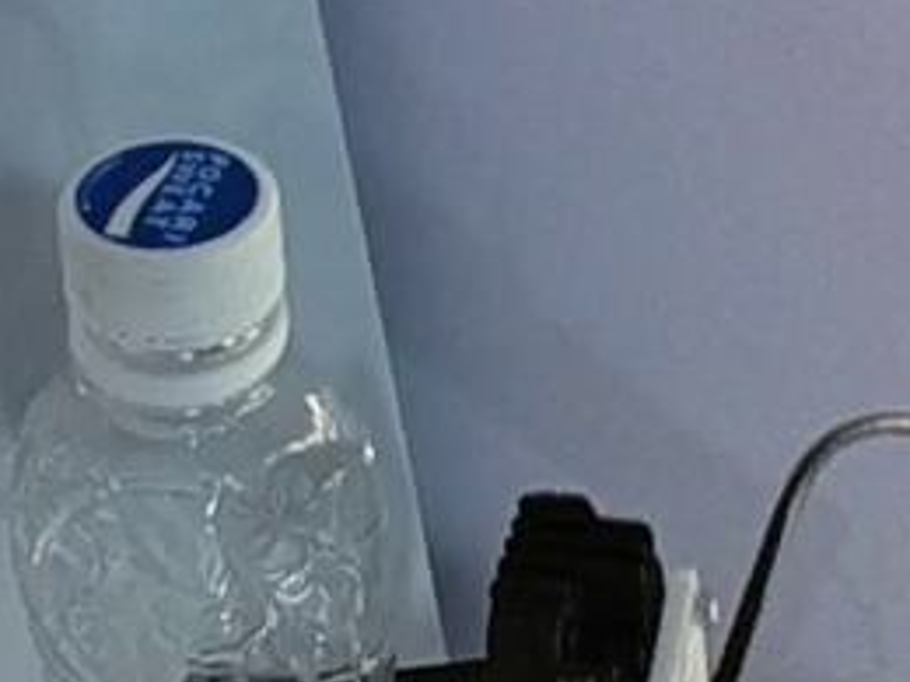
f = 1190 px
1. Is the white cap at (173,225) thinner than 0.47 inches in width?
No
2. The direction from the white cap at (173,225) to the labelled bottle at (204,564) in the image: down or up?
Down
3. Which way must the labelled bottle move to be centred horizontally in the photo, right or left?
Right
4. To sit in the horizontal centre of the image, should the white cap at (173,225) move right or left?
Right
